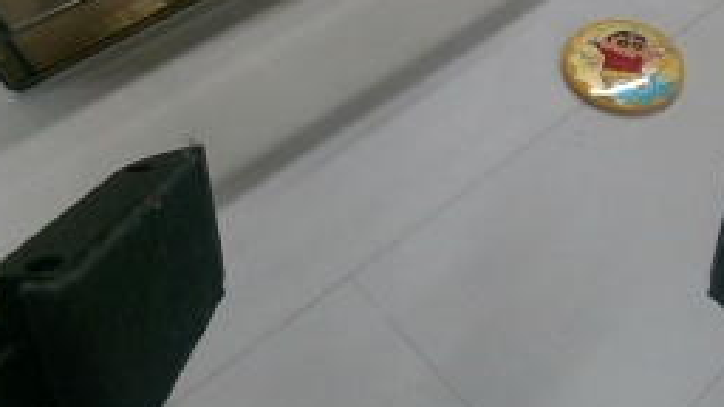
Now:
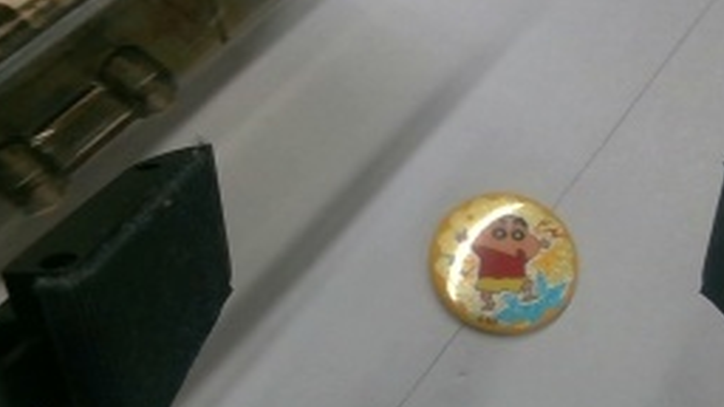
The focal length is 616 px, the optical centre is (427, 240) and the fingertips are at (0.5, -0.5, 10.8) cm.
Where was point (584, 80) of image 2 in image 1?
out of view
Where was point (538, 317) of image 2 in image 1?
[649, 103]
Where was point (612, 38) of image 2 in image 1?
out of view
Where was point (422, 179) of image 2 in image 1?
[562, 7]
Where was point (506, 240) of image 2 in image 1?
[628, 48]
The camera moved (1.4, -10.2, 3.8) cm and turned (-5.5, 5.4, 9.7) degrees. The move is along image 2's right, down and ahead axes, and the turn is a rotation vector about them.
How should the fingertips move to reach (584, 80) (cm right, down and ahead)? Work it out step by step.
In image 1: out of view, so can't triangulate
Depth ≈ 21.8 cm
Right of the camera = (x − centre x) × depth ÷ focal length = (584 − 427) × 21.8 ÷ 616 = 5.6 cm
Down from the camera = (y − centre y) × depth ÷ focal length = (80 − 240) × 21.8 ÷ 616 = -5.7 cm
Offset = (right, down, depth) − fingertips = (5.6, -5.7, 21.8) − (0.5, -0.5, 10.8) = (5.1, -5.2, 11.0) cm
Between the fingers? no
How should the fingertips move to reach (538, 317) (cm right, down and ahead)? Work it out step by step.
In image 1: (649, 103)
Lens distortion: small
Without the rotation = (649, 103) rotated by (5.5, -5.4, -9.7) degrees = (560, 13)
Shift in y = 13 − 317 = -304 px
Pixels from centre = 13 − 240 = -227 px
Depth = (focal length × move down − pixels from centre × move ahead) ÷ shift = (616 × (-10.2) − (-227) × 3.8) ÷ (-304) = (-6283.2 − (-862.6)) ÷ (-304) = -5420.6 ÷ (-304) = 17.8 cm
Right of the camera = (x − centre x) × depth ÷ focal length = (538 − 427) × 17.8 ÷ 616 = 3.2 cm
Down from the camera = (y − centre y) × depth ÷ focal length = (317 − 240) × 17.8 ÷ 616 = 2.2 cm
Offset = (right, down, depth) − fingertips = (3.2, 2.2, 17.8) − (0.5, -0.5, 10.8) = (2.7, 2.7, 7.0) cm
Between the fingers? no
